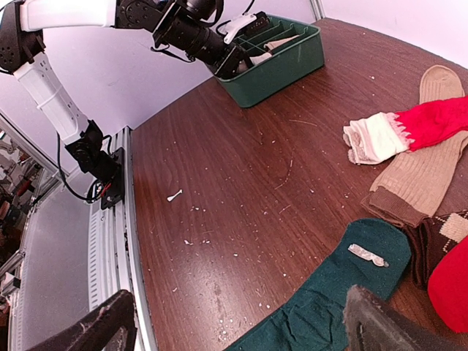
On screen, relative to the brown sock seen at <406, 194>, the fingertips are lower.
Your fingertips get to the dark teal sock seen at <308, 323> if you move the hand 69 mm to the right, 133 mm down and 71 mm forward.
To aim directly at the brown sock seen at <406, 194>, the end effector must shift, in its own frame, down.
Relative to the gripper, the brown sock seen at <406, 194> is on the right.
